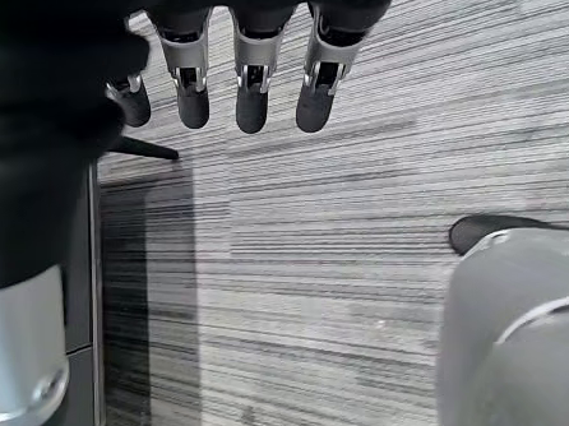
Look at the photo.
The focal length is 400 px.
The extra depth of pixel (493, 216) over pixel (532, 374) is 380mm.
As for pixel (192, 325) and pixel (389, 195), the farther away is pixel (192, 325).
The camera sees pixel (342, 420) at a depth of 675mm.
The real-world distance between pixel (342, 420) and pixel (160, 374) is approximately 407mm.
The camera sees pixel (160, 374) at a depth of 853mm.
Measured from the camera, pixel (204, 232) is 800mm away.
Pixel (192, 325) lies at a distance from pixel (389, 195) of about 466mm.
